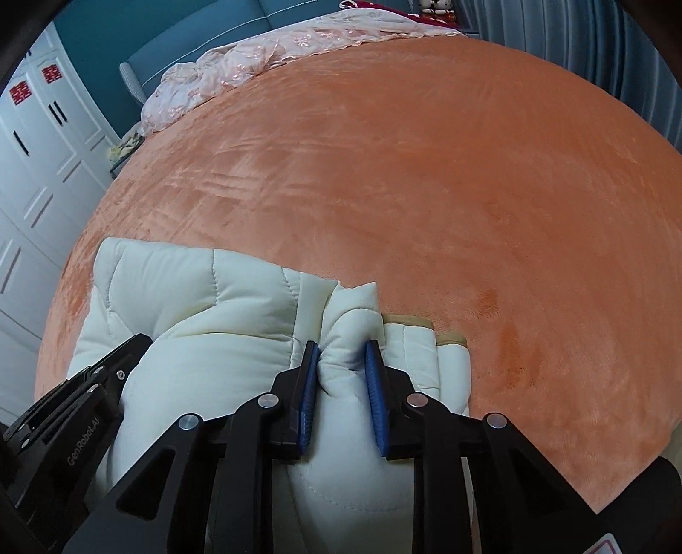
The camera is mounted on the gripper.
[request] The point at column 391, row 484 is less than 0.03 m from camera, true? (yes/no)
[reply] no
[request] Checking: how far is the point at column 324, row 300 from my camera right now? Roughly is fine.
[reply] Roughly 13 cm.
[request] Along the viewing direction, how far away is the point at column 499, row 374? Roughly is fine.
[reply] That's 12 cm.
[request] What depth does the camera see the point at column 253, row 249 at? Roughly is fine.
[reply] Close to 22 cm.
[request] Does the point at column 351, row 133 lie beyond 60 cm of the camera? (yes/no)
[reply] no
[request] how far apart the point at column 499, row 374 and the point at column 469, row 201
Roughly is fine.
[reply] Somewhere around 13 cm.
